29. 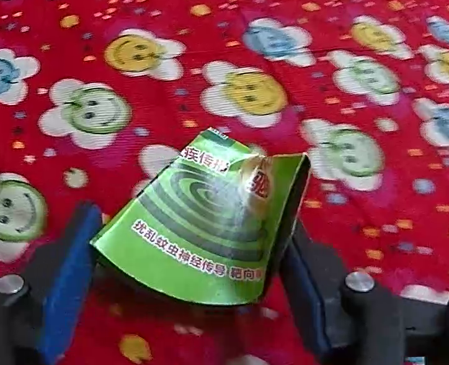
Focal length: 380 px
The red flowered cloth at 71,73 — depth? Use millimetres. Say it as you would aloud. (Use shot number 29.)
One hundred sixty-one millimetres.
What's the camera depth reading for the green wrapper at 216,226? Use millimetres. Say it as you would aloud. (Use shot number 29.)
One hundred six millimetres.
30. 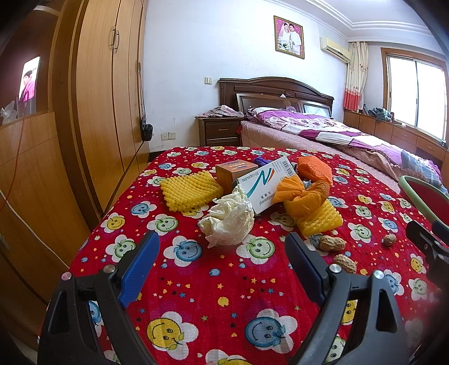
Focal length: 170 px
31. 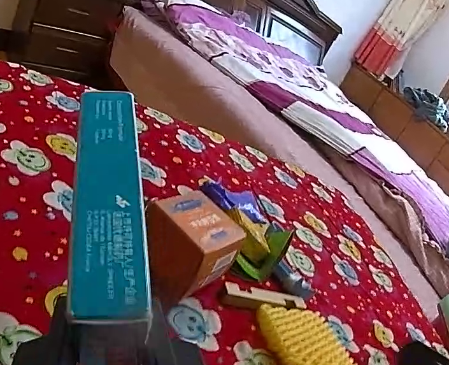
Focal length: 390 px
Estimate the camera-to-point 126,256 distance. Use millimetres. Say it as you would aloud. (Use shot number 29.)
One hundred three millimetres.
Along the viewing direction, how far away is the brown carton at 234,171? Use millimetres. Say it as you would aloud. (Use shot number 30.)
Two hundred twenty-two millimetres.
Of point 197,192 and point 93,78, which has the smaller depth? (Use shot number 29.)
Point 197,192.
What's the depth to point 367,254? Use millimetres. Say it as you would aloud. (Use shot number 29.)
One hundred forty-two millimetres.
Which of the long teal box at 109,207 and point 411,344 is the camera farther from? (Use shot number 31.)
Point 411,344.
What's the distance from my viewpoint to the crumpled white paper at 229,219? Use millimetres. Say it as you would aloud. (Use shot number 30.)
One hundred fifty-one millimetres.
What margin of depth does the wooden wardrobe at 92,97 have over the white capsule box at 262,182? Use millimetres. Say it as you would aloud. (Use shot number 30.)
Two hundred thirty-seven millimetres.
